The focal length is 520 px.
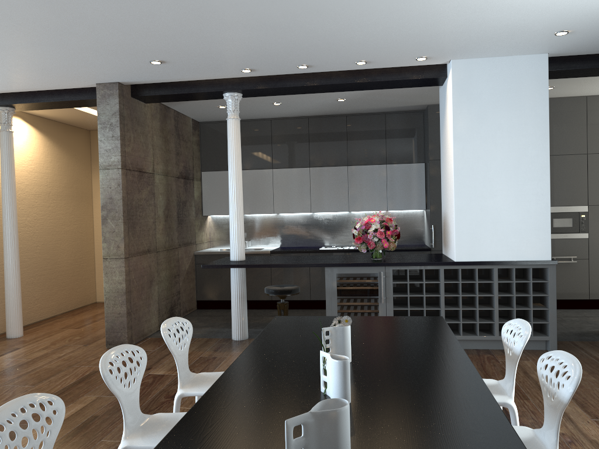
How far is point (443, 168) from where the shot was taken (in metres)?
6.08

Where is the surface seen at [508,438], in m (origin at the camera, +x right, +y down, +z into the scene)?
(0.69, 0.71, 1.71)

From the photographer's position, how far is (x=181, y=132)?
764 centimetres

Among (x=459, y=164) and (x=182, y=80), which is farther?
(x=182, y=80)

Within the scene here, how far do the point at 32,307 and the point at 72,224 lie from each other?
1554mm

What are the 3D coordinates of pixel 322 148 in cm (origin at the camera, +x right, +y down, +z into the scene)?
(36, -119, 817)

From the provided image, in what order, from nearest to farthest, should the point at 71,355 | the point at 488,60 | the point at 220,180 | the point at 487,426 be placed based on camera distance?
1. the point at 487,426
2. the point at 488,60
3. the point at 71,355
4. the point at 220,180

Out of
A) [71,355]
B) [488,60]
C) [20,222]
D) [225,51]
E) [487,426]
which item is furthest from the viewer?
[20,222]

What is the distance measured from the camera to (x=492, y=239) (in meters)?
5.27

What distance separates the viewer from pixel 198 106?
720cm

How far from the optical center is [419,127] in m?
7.95

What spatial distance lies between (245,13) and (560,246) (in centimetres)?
565

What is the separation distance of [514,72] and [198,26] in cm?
315

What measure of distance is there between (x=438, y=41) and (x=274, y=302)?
4640 millimetres

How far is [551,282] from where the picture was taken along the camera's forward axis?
525 cm

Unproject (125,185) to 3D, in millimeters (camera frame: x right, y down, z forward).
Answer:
(-1976, -448, 5891)

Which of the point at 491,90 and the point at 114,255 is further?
the point at 114,255

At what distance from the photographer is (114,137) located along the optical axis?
5812 millimetres

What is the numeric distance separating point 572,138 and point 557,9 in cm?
376

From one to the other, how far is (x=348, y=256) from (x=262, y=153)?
286cm

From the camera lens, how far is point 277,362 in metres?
2.64

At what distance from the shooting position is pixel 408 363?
256 cm

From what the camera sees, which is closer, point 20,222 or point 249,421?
point 249,421
